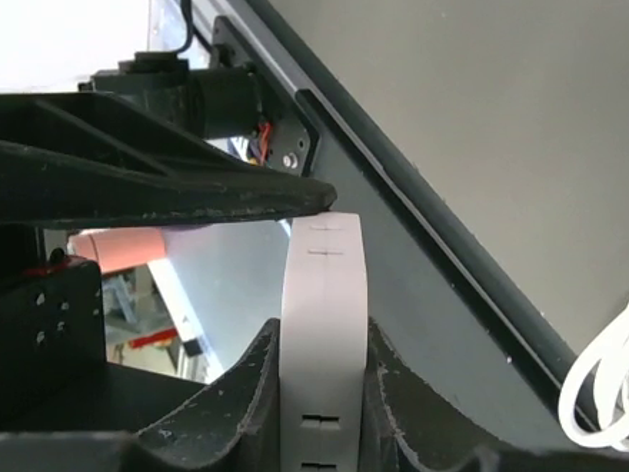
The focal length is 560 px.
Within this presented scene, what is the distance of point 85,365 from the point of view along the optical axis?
17.7 cm

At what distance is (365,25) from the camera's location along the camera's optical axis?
381 millimetres

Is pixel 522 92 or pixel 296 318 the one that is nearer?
pixel 296 318

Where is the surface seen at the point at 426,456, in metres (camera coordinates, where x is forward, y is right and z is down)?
(0.063, 0.013, 0.025)

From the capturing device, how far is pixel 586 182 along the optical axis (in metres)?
0.264

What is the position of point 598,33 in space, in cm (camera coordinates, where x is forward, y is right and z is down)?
(24.3, 12.6, -9.0)

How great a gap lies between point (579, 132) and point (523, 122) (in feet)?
0.108

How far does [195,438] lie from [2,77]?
31.32 inches

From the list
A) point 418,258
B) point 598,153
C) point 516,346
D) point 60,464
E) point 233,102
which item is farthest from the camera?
point 233,102

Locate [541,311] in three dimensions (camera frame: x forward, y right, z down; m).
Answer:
(0.304, 0.126, 0.042)

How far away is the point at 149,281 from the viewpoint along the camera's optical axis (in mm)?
3682

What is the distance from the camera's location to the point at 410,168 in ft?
1.243

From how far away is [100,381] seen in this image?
0.553 feet

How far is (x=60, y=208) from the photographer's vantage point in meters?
0.128

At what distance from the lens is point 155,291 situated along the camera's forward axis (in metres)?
3.774

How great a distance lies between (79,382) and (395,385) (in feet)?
0.375

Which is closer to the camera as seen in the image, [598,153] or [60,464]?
[60,464]

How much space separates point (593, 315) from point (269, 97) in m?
0.325

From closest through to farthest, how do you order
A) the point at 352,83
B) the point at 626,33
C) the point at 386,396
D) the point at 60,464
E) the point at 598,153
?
the point at 60,464
the point at 386,396
the point at 626,33
the point at 598,153
the point at 352,83

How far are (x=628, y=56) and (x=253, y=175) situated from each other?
18.5 centimetres

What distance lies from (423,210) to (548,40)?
142 millimetres

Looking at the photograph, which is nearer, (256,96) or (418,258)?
(418,258)

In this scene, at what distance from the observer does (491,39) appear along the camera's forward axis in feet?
0.966
